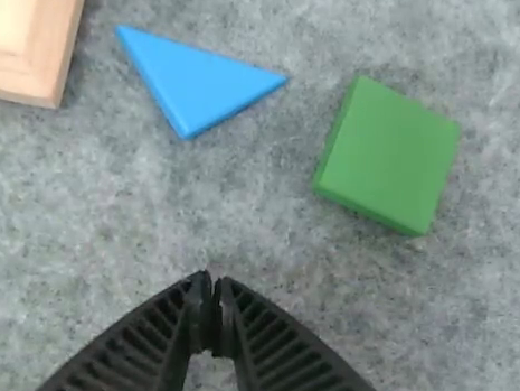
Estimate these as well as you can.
Should the camera pan right to bring the green square to the centre of the shot?
Answer: yes
After applying np.flipud to the image, which would appear higher, the blue triangle or the green square?
Answer: the green square
Which border of the frame, right or left, lies nearest the green square?
Answer: right
